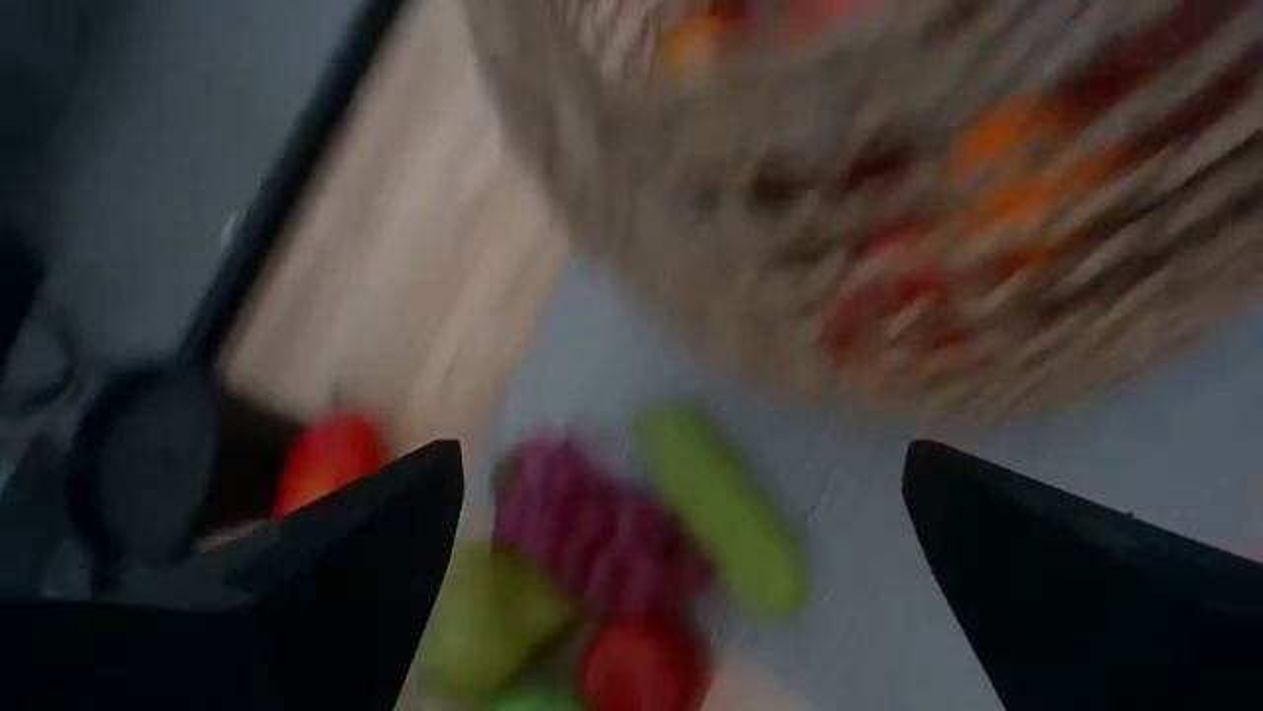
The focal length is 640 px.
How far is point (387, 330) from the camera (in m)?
0.441
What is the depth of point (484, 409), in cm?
40.5
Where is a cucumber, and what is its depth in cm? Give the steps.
Pixel: (707, 492)
Edges: (651, 407), (791, 611)
Size in the image = sqrt((791 - 651)**2 + (611 - 407)**2) = 247 px
True size ~ 12.7 cm
Distance from the camera = focal length * true size / size in the image = 640 * 12.7 / 247 = 32.9 cm
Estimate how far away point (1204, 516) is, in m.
0.288
